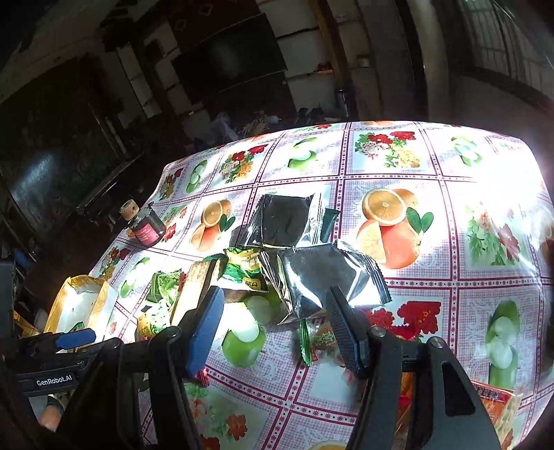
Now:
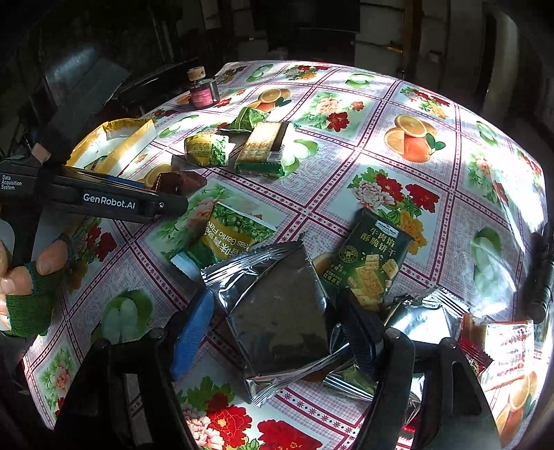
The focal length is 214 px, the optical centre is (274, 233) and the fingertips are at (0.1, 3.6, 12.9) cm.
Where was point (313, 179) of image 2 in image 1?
[285, 356]
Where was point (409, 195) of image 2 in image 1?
[404, 324]
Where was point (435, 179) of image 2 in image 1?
[431, 280]
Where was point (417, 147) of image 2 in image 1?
[400, 240]
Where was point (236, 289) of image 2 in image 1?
out of view
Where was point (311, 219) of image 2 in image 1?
[295, 412]
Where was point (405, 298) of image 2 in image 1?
out of view
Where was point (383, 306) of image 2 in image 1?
out of view
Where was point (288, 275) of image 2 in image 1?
out of view
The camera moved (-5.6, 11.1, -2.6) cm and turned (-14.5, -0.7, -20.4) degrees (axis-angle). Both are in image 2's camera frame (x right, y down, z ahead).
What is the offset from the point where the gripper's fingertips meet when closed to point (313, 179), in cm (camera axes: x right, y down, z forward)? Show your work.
In image 1: (285, 356)
Lens distortion: too large to triangulate
Estimated depth ~ 20.4 cm
Right of the camera ~ 3.9 cm
Down from the camera ~ -5.3 cm
Offset = (right, down, depth) - fingertips = (3.9, -5.3, 20.4) - (0.1, 3.6, 12.9) = (3.8, -8.9, 7.5) cm
Would the fingertips close on that exact spot? no
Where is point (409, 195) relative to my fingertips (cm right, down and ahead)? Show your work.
In image 1: (404, 324)
Lens distortion: too large to triangulate
Estimated depth ~ 18.5 cm
Right of the camera ~ 13.9 cm
Down from the camera ~ -3.9 cm
Offset = (right, down, depth) - fingertips = (13.9, -3.9, 18.5) - (0.1, 3.6, 12.9) = (13.8, -7.5, 5.6) cm
Would the fingertips close on that exact spot? no
